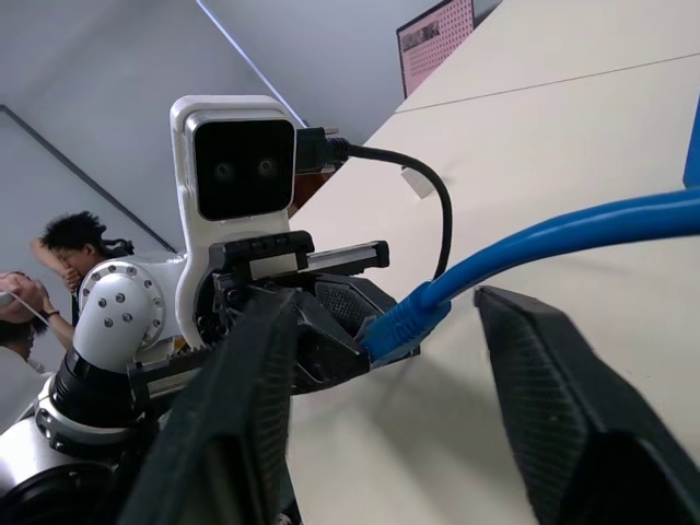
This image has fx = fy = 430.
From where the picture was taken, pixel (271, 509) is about 2.7 in away.
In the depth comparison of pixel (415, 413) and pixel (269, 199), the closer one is pixel (269, 199).
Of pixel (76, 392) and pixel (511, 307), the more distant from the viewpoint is pixel (76, 392).
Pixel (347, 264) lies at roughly 8.2 in from the camera.
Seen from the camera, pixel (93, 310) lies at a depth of 9.4 in.
